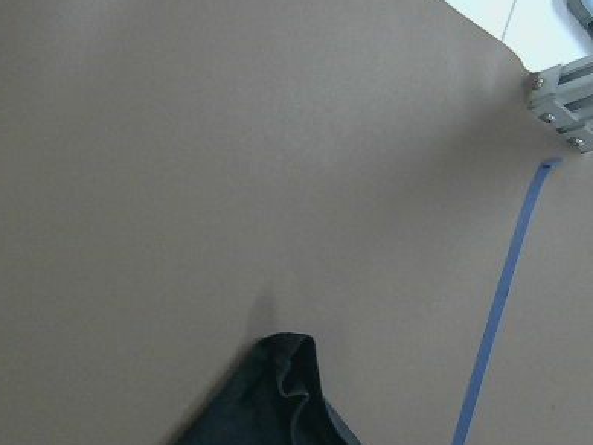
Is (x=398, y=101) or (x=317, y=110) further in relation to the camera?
(x=398, y=101)

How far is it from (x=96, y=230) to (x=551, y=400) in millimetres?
333

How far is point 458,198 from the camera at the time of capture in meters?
0.478

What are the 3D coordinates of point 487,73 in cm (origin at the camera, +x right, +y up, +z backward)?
(13.4, 10.5, -50.6)

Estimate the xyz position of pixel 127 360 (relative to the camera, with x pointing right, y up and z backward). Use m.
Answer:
(-0.084, -0.069, -0.350)

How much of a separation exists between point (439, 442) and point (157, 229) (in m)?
0.221

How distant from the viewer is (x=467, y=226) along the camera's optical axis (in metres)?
0.479

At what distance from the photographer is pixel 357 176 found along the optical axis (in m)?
0.439

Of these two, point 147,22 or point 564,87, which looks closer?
point 147,22

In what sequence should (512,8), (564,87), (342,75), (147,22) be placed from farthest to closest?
(512,8)
(564,87)
(342,75)
(147,22)

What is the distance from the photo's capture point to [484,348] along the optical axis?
47.1cm

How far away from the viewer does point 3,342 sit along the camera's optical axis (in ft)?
1.060

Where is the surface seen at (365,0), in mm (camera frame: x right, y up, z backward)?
(44, 143, -461)

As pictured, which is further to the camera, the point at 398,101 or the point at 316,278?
the point at 398,101

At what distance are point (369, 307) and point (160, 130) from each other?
0.533 ft

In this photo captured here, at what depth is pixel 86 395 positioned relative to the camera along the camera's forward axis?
1.108ft

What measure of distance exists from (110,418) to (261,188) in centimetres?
14.9

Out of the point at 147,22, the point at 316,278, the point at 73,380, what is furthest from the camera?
the point at 316,278

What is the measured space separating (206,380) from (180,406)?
0.062 feet

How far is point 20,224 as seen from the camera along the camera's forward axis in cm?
33.4

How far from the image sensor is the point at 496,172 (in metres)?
0.499

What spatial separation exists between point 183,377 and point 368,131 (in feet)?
0.627

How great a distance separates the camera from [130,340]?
1.157 ft
